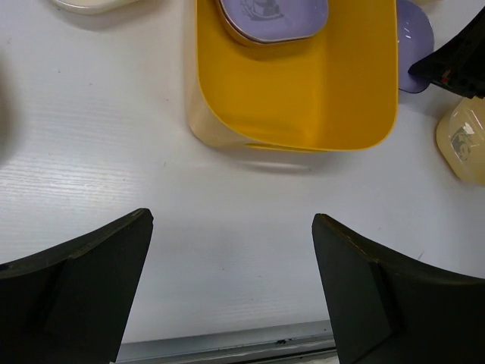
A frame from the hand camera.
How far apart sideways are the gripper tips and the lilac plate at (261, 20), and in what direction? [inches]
right 1.1
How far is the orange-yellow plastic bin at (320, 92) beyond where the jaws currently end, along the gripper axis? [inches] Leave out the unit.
10.5
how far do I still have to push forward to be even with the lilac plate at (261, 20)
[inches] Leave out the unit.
11.9
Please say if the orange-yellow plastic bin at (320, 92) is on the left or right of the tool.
right
